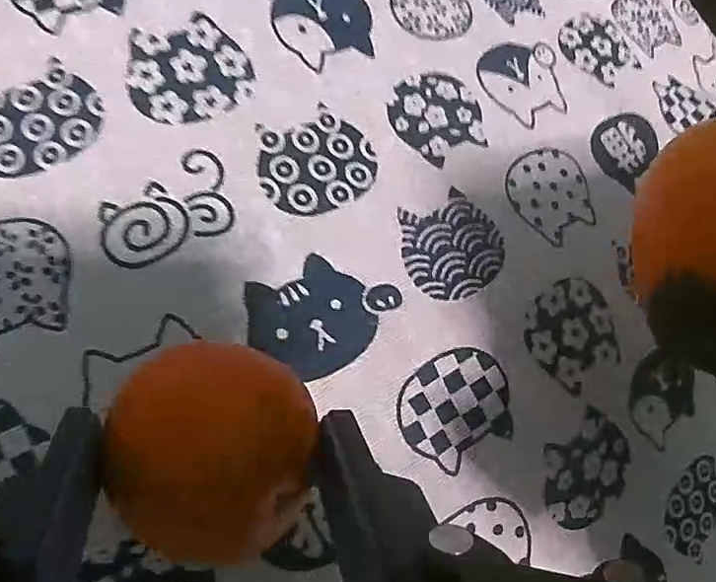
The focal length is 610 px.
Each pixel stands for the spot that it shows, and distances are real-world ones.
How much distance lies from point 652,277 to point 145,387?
0.387ft

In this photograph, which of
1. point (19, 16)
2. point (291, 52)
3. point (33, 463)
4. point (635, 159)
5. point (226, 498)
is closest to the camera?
point (226, 498)

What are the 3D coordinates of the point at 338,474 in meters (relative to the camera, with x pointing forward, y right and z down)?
(0.095, -0.002, 0.030)

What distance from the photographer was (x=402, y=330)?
0.593ft

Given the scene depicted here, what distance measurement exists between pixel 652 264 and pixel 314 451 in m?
0.092

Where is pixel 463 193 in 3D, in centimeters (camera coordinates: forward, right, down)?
(20.5, 3.7, -3.2)

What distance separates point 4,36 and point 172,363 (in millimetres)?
123

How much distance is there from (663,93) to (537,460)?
7.06 inches

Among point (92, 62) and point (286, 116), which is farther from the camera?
point (286, 116)

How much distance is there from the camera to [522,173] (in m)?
0.217

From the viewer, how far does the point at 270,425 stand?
104mm

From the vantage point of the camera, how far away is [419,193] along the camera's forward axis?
19.8 cm

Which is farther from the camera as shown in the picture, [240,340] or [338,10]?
[338,10]

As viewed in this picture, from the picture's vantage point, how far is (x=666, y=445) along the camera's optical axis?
201 millimetres

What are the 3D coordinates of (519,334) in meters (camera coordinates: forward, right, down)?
(0.195, 0.054, 0.014)

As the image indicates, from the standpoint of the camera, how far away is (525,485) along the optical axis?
0.583 ft

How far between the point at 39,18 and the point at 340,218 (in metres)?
0.114

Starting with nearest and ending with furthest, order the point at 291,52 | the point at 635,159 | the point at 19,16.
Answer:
the point at 19,16
the point at 291,52
the point at 635,159

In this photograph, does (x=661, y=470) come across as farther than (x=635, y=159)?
No

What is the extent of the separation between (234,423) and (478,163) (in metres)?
0.144

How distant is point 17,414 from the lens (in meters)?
0.131

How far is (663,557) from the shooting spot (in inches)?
7.24

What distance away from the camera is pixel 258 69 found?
0.611ft
